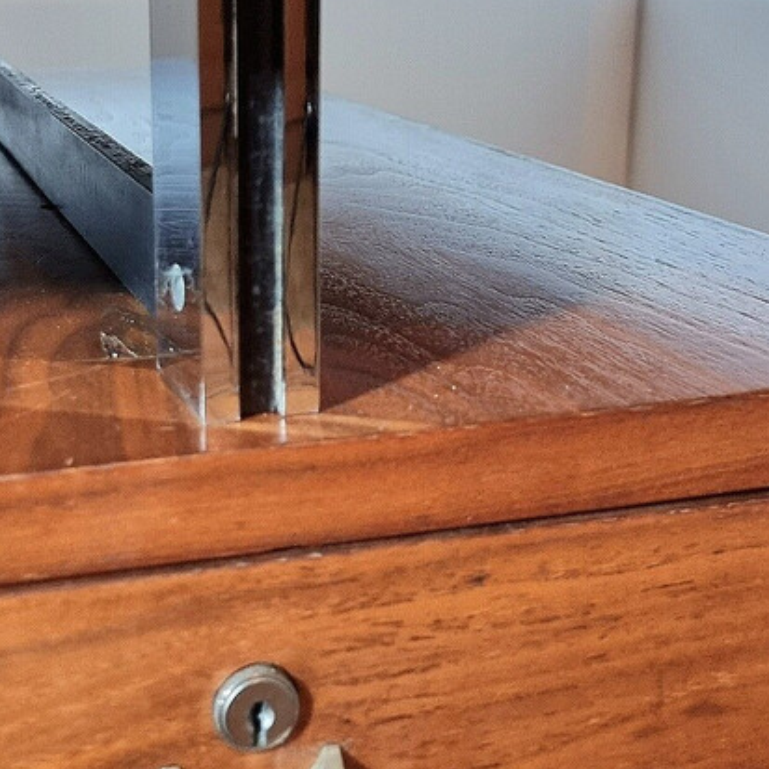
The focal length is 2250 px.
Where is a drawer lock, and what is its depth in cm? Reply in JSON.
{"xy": [256, 708], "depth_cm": 48.4}
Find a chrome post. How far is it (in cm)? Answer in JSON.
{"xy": [239, 118], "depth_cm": 49.6}
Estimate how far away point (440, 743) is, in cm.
49.8
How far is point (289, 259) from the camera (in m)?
0.50
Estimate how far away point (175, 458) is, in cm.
46.9
